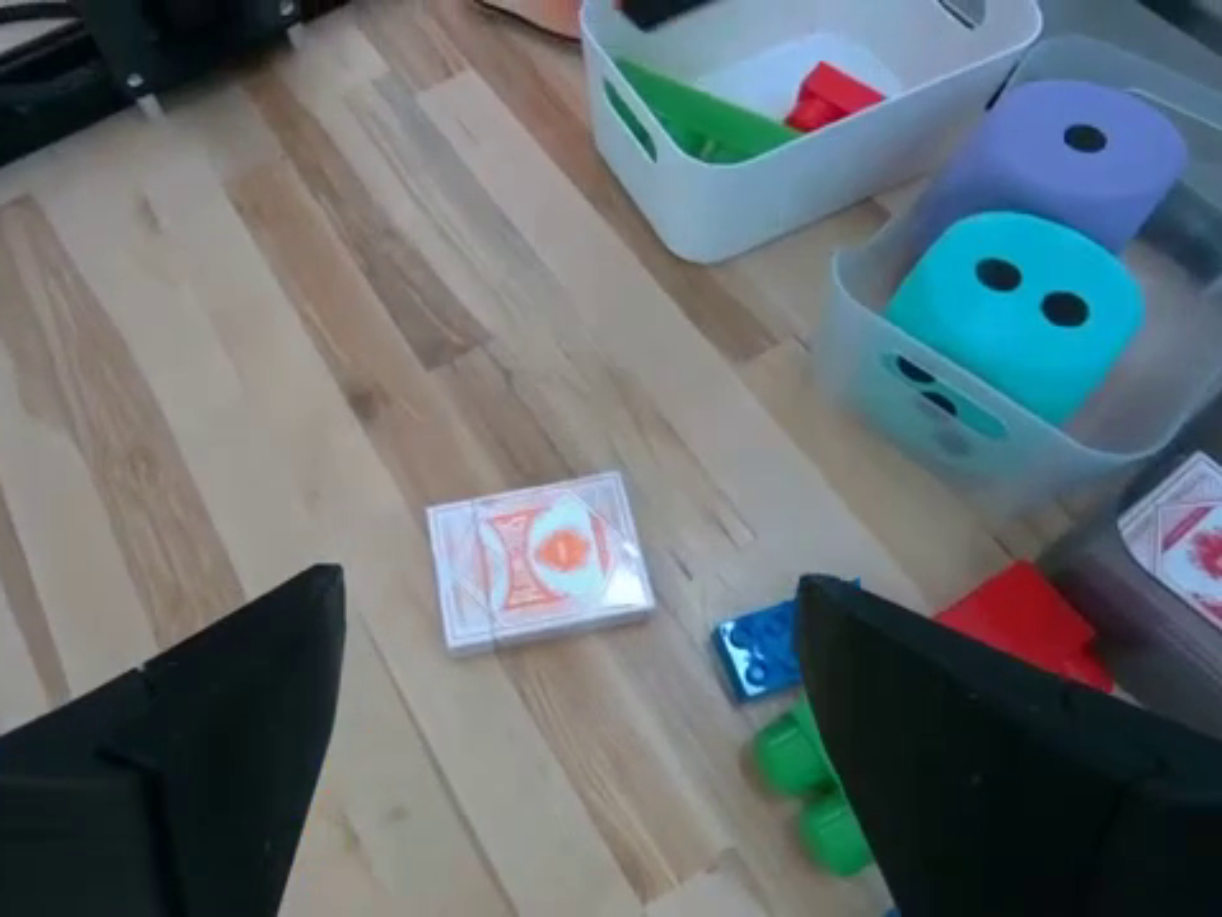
How much jaw opening does the teal die require, in centimeters? Answer in JSON.
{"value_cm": 8.0}
Please tell me the depth of the teal die as seen from the camera. Use centimeters. Answer in JSON.
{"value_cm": 32.6}
